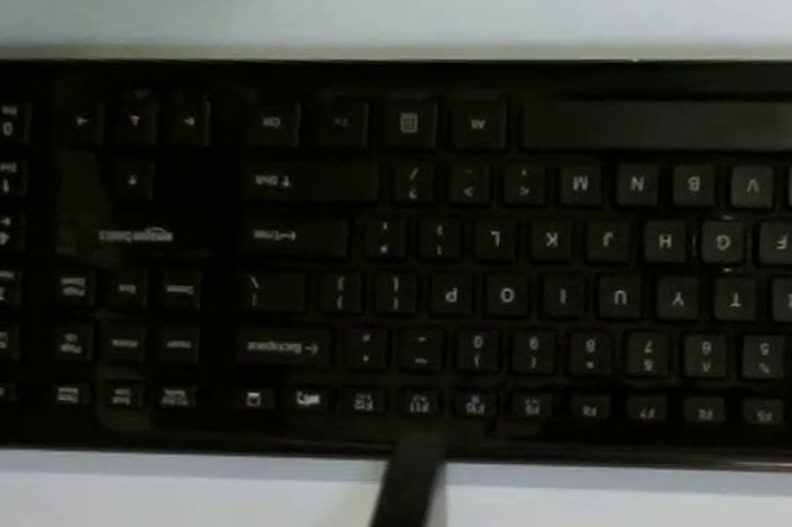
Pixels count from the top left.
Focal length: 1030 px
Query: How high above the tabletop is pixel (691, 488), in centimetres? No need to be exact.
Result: 0
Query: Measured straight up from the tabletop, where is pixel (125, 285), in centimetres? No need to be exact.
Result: 2
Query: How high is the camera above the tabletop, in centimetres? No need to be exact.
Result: 36
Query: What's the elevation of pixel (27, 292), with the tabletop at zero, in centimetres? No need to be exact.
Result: 2
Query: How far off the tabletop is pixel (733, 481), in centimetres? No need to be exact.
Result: 0
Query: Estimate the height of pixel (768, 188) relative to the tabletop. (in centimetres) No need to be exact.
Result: 2
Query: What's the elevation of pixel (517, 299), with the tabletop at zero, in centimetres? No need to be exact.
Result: 2
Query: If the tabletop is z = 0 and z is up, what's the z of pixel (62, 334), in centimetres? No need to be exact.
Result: 2
